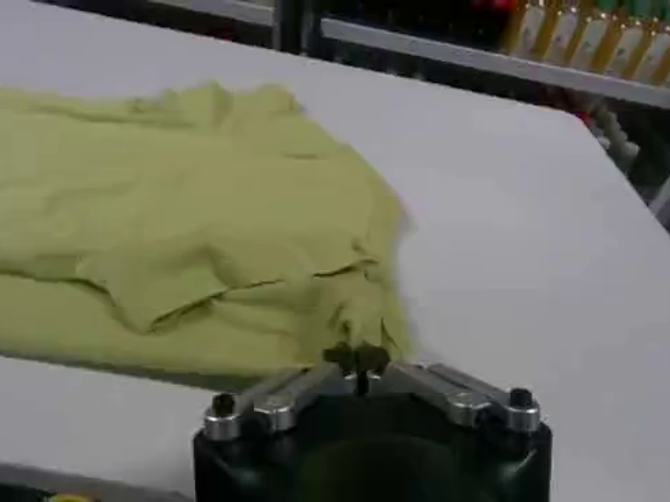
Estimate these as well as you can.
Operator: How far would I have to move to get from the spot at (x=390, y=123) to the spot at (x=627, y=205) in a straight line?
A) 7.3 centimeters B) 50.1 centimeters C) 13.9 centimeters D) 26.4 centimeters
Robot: D
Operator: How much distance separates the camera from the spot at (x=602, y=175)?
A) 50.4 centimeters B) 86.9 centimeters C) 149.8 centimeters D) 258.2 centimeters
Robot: A
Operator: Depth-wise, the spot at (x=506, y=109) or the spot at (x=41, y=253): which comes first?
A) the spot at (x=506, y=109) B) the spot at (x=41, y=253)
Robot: B
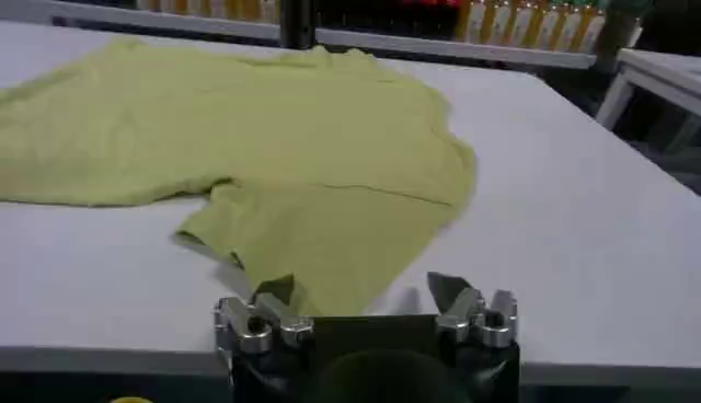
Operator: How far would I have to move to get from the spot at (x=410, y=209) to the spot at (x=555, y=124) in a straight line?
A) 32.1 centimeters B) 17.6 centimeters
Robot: A
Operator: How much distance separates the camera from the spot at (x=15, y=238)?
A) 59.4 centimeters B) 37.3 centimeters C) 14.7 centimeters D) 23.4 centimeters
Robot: D
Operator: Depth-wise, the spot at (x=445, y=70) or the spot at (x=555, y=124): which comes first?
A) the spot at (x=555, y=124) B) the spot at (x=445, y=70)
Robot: A
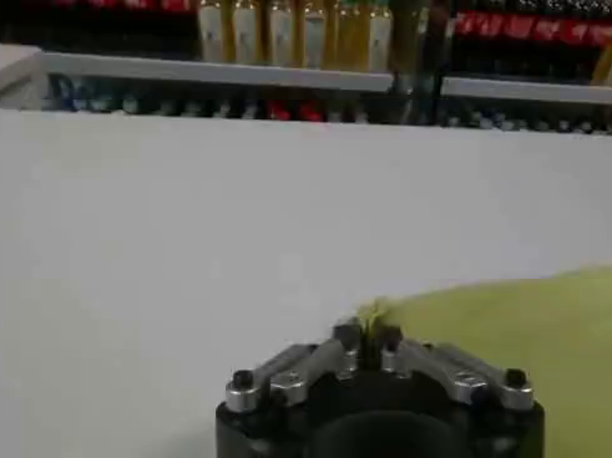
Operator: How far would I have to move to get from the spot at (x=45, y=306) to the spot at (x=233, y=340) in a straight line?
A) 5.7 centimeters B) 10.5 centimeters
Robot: B
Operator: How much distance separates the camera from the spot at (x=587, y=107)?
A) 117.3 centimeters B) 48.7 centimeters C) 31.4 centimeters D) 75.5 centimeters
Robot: A
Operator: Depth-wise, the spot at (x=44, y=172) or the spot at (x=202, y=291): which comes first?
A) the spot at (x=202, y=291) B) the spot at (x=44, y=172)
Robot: A
